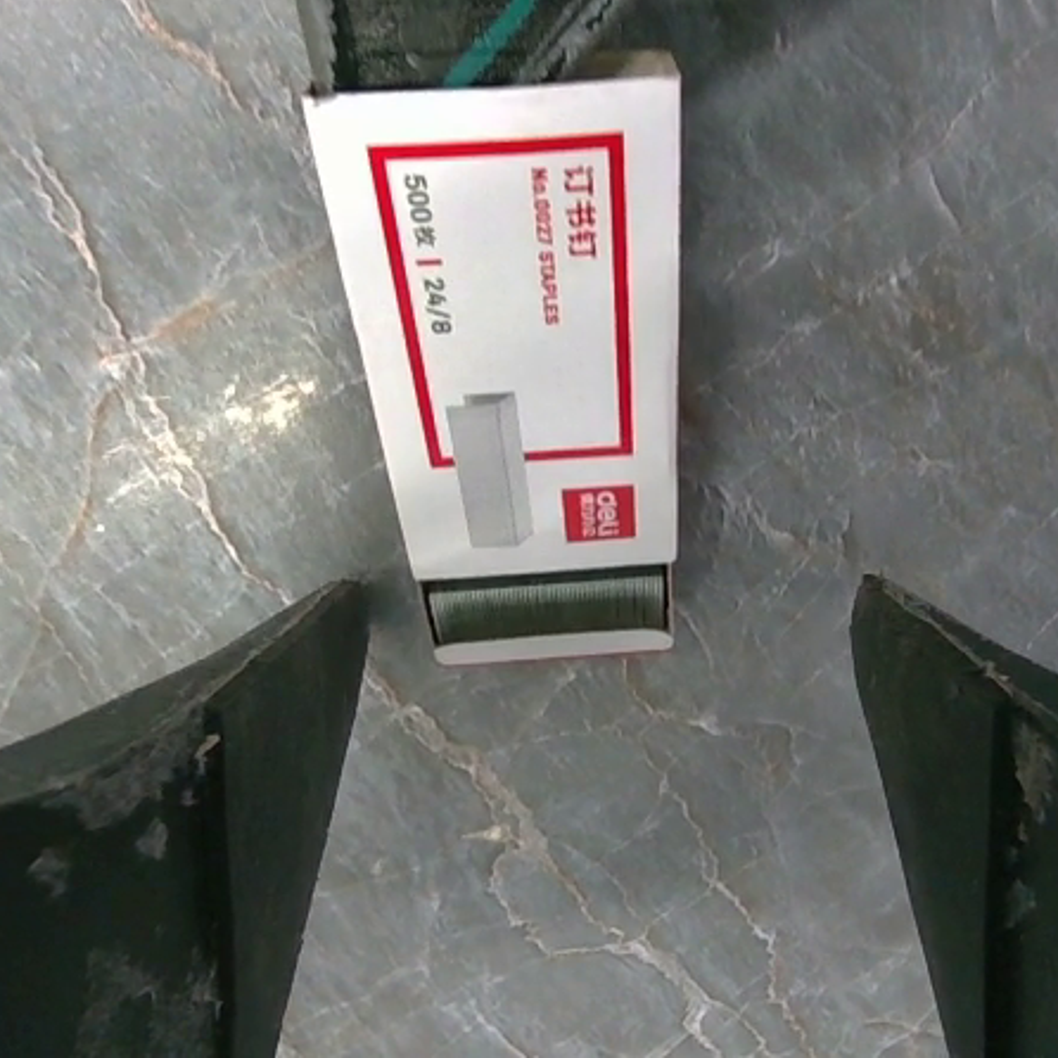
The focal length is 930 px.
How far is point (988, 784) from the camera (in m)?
0.098
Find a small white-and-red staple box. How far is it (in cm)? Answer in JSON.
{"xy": [506, 326], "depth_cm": 10.9}
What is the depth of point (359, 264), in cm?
10.3
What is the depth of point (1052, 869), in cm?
8.5
